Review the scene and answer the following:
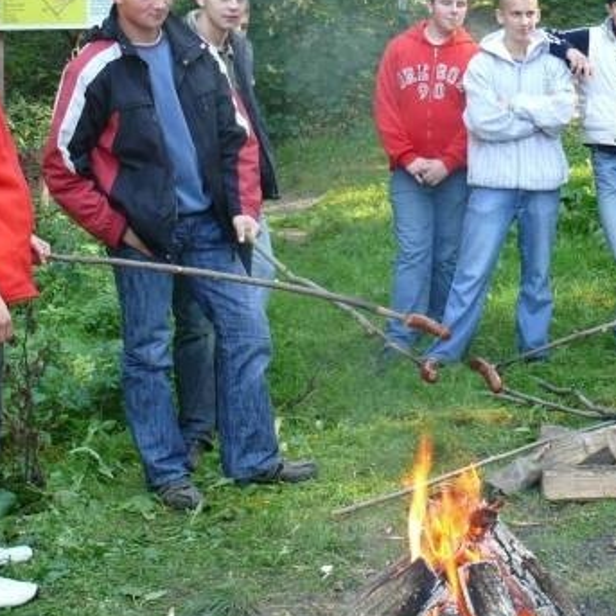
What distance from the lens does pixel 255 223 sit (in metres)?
6.26

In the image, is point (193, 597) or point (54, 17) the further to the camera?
point (54, 17)

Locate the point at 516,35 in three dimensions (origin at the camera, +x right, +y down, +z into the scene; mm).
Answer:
(1121, -1467, 7930)

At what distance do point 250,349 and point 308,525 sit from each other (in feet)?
2.74

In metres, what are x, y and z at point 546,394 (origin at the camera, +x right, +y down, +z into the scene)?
(1.25, 0.45, 7.64)

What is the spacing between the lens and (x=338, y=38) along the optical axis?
55.8 ft

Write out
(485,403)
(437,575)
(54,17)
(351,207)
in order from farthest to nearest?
(351,207) → (54,17) → (485,403) → (437,575)

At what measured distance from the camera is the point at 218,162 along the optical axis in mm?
6215

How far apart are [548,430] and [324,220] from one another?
5.91 metres

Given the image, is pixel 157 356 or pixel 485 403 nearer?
pixel 157 356

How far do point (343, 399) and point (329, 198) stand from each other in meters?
5.97

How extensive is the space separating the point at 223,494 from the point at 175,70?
5.90 feet

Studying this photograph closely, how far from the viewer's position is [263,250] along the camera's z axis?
723cm

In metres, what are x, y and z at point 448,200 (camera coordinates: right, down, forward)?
(0.80, -0.61, 8.36)

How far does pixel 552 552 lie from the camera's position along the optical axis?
18.2ft

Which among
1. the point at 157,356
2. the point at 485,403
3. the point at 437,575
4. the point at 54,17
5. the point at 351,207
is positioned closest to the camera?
the point at 437,575

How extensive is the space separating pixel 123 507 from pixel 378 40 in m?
11.9

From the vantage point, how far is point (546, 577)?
474 centimetres

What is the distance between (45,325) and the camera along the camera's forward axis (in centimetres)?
839

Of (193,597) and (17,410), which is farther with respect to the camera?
(17,410)

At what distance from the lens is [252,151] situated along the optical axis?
634cm

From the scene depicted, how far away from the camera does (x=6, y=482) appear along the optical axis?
6.48 m

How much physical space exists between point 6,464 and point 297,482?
1.29m
